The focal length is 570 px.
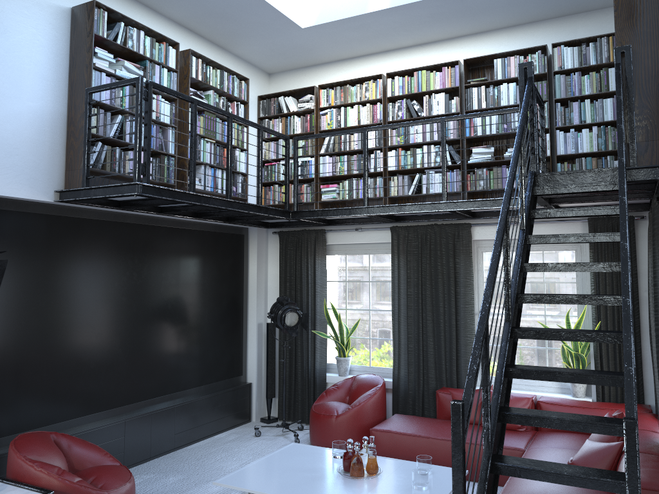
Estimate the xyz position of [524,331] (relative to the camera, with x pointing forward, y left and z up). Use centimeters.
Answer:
(297, -101, -56)

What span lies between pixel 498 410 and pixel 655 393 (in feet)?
10.9

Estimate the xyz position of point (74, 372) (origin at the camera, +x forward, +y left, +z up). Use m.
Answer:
(4.98, 2.23, -1.29)

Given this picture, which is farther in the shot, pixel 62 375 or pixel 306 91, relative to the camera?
pixel 306 91

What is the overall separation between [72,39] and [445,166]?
3.55 metres

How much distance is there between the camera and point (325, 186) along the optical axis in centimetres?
687

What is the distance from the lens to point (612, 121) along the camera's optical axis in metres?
5.47

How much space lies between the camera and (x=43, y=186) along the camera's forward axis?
15.3 ft

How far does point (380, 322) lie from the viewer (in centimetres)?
685

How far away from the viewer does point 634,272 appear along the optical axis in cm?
543

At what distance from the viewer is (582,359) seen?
18.3 feet

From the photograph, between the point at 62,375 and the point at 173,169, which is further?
the point at 173,169

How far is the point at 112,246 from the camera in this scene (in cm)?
541

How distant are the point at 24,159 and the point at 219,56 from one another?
292 cm

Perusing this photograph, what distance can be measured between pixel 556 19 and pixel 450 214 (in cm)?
234

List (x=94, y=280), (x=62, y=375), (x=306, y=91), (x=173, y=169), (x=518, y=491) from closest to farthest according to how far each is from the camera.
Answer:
(x=518, y=491), (x=62, y=375), (x=94, y=280), (x=173, y=169), (x=306, y=91)

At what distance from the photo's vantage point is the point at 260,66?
7.44 meters

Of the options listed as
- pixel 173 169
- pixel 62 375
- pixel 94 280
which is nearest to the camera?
pixel 62 375

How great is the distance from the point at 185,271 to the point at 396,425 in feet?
9.04

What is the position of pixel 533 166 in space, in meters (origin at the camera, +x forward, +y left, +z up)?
(4.04, -1.44, 0.41)

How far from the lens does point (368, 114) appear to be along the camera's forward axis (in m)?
6.68

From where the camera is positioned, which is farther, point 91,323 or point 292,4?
point 292,4

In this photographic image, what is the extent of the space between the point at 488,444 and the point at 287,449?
3120mm
